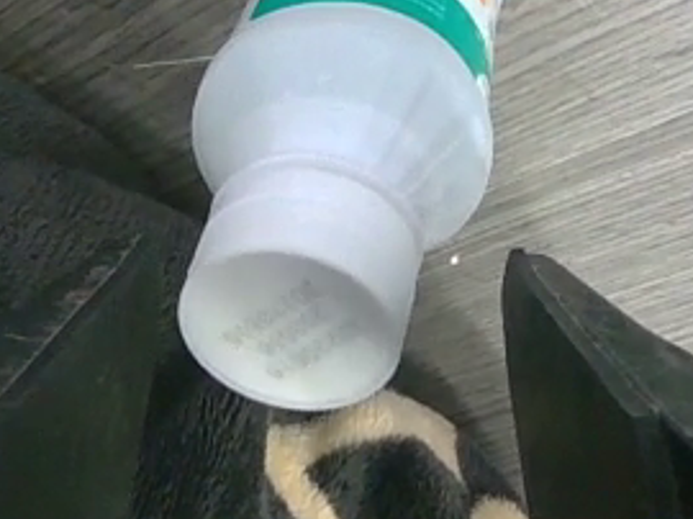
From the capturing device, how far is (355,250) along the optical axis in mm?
121

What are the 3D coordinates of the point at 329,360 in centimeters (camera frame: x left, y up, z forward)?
(0.2, -1.3, 13.0)

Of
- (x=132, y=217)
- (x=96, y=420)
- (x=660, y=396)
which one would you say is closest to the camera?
(x=660, y=396)

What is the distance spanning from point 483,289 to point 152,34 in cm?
10.3

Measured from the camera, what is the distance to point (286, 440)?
21.3 cm

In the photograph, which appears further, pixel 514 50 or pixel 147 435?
pixel 514 50

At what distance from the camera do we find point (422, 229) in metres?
0.136

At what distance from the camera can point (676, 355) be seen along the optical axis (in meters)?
0.102

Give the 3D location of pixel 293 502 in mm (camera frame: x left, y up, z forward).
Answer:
(10, -47, 204)

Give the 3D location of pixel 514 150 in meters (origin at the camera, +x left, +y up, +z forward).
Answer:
(-0.038, 0.025, 0.224)

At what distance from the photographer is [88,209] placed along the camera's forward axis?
0.193 metres

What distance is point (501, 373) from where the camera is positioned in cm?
27.7

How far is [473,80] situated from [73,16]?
109 millimetres

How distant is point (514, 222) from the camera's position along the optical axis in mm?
239

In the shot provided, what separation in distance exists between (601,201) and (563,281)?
111 millimetres

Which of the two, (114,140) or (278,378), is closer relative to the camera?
(278,378)

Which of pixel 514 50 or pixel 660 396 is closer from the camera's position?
pixel 660 396

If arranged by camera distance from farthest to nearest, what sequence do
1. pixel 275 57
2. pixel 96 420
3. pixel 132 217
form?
pixel 132 217 → pixel 275 57 → pixel 96 420

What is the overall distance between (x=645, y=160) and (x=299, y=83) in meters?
0.112

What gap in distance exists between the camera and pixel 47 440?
0.095 m

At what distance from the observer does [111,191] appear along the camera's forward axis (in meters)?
0.203

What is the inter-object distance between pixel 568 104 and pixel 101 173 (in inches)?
3.94

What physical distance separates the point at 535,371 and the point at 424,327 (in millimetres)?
143
